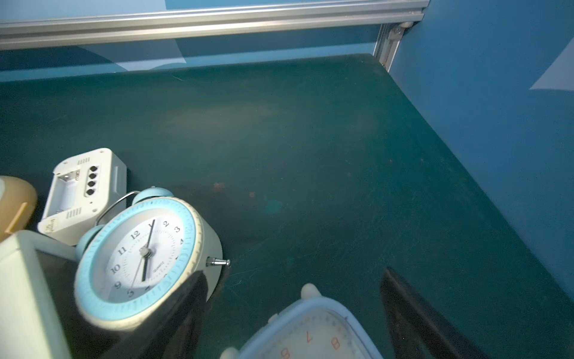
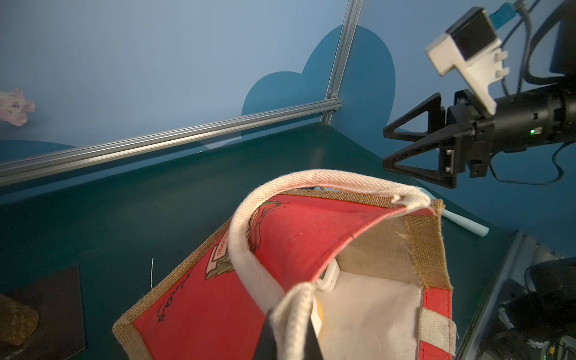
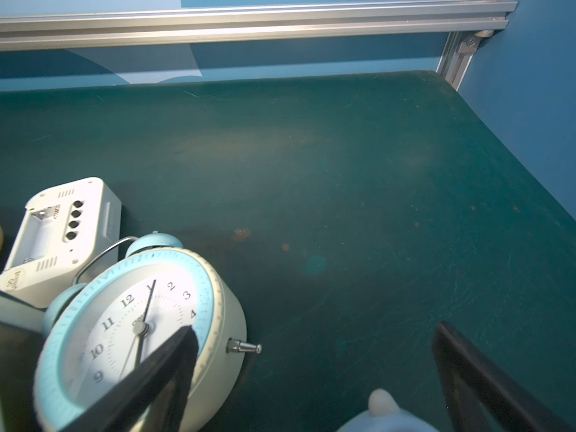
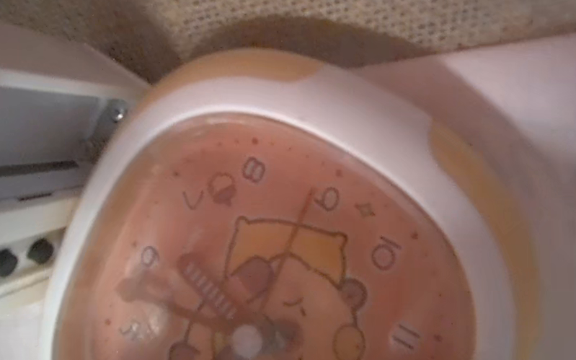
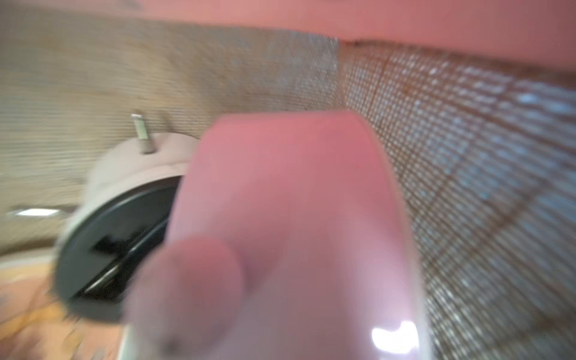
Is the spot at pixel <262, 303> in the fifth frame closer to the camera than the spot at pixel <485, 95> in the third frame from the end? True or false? True
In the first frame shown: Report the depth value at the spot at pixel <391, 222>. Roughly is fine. Approx. 9 inches
